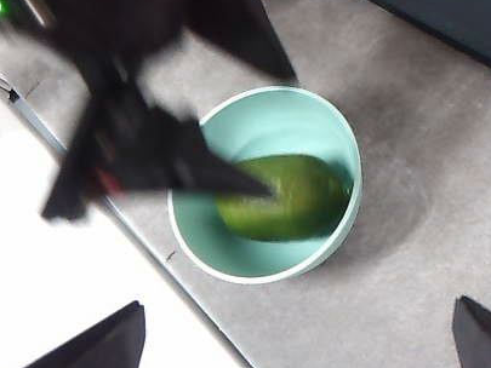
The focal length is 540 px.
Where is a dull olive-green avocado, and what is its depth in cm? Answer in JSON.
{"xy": [307, 205], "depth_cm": 30.5}
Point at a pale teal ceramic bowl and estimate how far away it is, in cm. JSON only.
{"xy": [267, 120], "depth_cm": 35.3}
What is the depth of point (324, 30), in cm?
39.8
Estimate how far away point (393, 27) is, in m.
0.379
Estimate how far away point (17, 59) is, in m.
0.505
